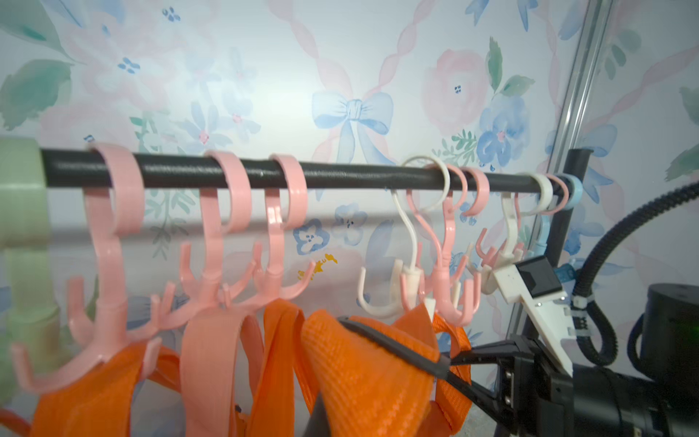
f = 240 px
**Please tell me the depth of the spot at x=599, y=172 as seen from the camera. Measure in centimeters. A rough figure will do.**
52cm.

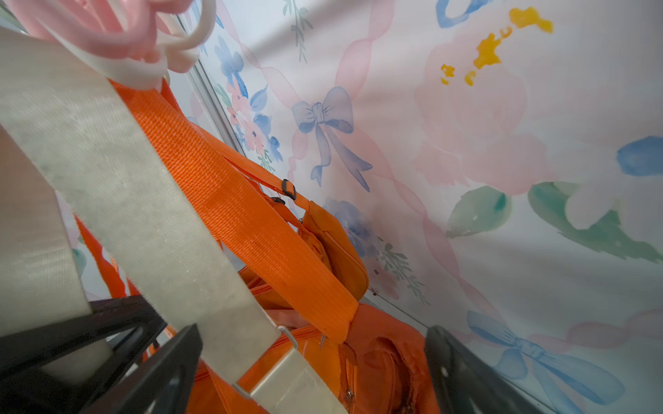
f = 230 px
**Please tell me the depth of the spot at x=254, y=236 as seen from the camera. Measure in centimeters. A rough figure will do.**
15cm.

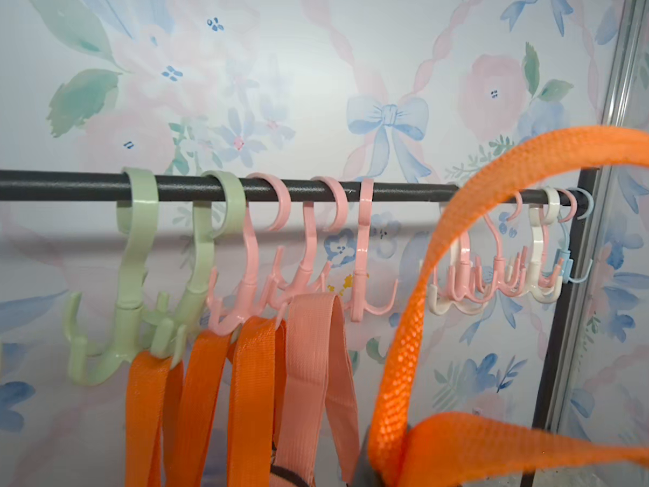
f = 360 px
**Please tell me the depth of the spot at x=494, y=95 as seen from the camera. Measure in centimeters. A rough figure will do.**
59cm.

